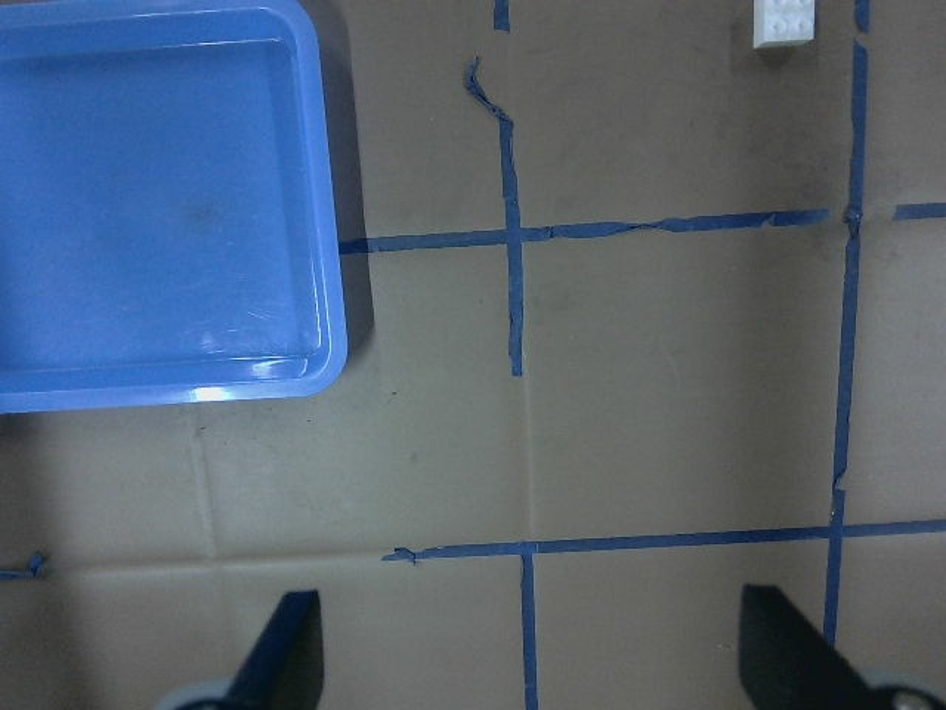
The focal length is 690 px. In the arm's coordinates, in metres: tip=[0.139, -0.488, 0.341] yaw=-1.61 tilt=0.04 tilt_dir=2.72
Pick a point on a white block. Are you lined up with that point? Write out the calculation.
White block: at (784, 21)
Going straight down, the gripper lands at: (500, 365)
Gap right in the picture ≈ 0.183 m
Gap up in the picture ≈ 0.220 m
Picture right, in the arm's axes = (cos(yaw), sin(yaw)) = (cos(-1.61), sin(-1.61)) = (-0.039, -0.999)
Picture up, in the arm's axes = (-sin(yaw), cos(yaw)) = (0.999, -0.039)
Move = gap right × picture right + gap up × picture up = 0.183 × (-0.039, -0.999) + 0.220 × (0.999, -0.039) = (0.213, -0.191) m
New position = tip + move = (0.139, -0.488) + (0.213, -0.191) = (0.352, -0.679) m
Distance to move = √(0.213² + (-0.191)²) = 0.286 m
Lined up (within 0.02 m)? 0.286 ≥ 0.02, so no
